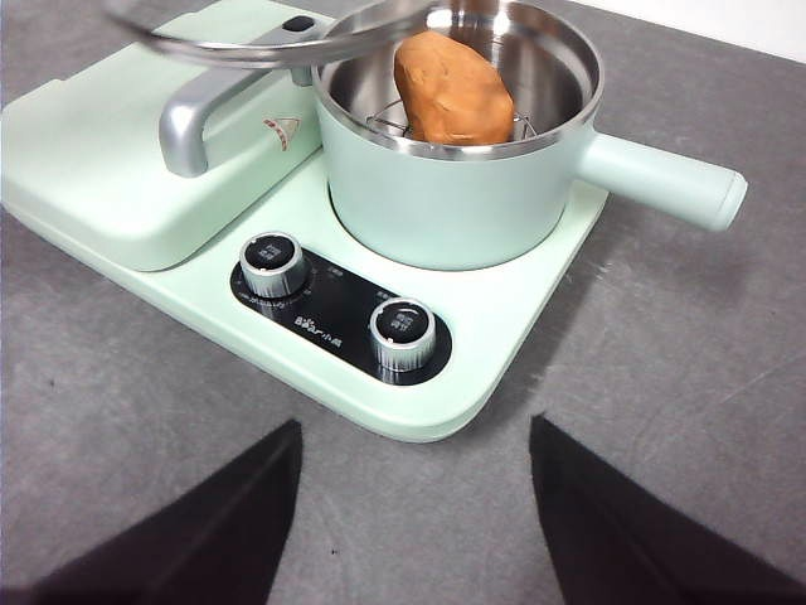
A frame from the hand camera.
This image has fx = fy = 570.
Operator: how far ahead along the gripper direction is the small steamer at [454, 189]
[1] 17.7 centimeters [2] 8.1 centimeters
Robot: 1
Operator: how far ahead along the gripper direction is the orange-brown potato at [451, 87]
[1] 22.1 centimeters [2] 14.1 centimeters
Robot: 1
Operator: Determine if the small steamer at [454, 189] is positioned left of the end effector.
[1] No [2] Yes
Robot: 1
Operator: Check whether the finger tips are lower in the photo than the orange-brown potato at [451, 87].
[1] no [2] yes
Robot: 2
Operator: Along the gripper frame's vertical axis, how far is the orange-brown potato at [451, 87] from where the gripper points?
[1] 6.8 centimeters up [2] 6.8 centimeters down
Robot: 1
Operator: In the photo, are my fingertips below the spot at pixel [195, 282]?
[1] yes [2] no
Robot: 1
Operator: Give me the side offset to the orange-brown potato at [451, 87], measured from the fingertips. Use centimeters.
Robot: 2.0 centimeters right.
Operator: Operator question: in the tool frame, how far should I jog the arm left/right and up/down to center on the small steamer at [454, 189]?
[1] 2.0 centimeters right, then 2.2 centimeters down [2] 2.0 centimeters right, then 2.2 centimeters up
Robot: 2
